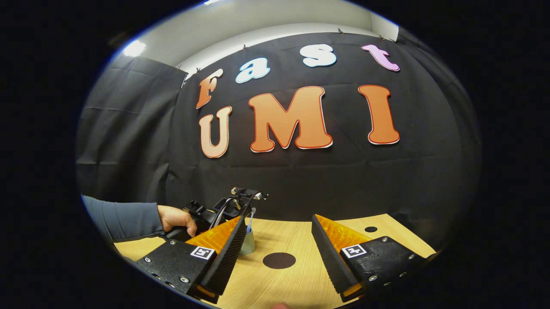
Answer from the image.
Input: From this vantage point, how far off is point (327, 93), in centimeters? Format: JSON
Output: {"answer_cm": 48.9}
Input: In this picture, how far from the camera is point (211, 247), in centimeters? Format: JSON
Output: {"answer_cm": 7.5}
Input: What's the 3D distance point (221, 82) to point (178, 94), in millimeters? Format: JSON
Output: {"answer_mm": 533}
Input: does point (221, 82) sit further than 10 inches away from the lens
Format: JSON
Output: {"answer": true}
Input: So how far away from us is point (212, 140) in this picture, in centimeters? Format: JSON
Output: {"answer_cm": 73.8}
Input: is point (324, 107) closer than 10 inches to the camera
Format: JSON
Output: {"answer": false}
